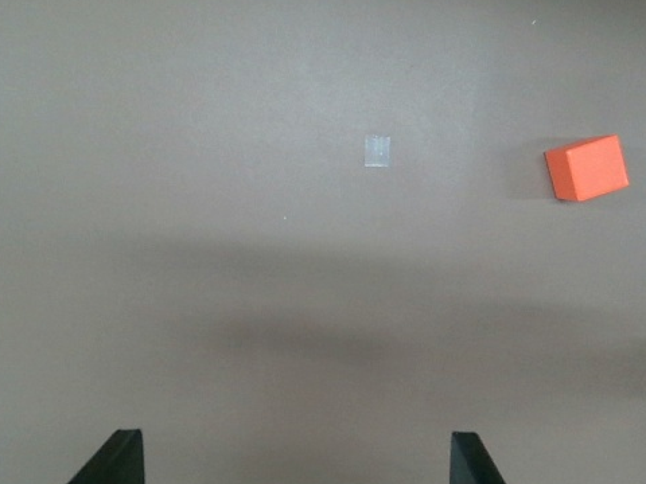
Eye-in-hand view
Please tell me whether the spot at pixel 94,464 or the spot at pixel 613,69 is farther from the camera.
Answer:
spot at pixel 613,69
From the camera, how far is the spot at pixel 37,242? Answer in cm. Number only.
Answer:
52.8
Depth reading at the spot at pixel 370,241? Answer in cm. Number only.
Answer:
52.7
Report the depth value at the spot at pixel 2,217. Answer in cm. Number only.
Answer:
52.5
